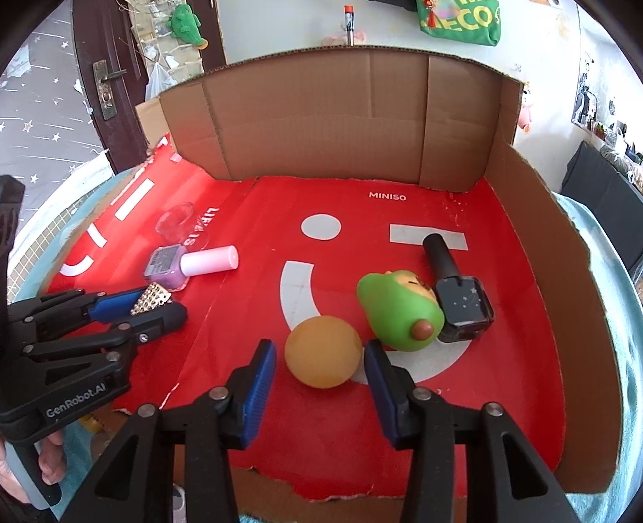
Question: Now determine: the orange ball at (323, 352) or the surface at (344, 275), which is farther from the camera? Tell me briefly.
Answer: The surface at (344, 275), it's more distant.

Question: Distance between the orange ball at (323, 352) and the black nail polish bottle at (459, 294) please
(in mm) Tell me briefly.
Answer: Roughly 83 mm in a straight line.

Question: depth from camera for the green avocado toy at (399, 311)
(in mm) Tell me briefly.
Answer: Its depth is about 96 mm.

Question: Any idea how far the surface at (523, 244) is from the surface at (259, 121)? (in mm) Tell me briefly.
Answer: That's roughly 254 mm.

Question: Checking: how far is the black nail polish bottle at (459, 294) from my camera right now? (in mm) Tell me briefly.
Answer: Depth: 127 mm.

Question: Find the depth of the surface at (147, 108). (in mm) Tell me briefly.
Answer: The depth is 194 mm.

